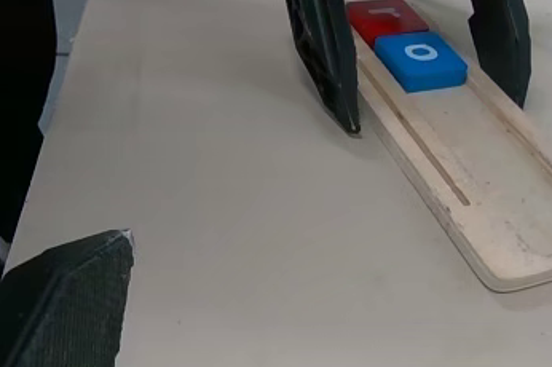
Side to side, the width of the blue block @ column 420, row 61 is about 3.2 centimeters.
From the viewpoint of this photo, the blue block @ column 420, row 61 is 26.0 centimeters away.
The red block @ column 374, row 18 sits 28.3 centimeters from the camera.
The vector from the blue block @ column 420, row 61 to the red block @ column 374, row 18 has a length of 3.7 centimeters.
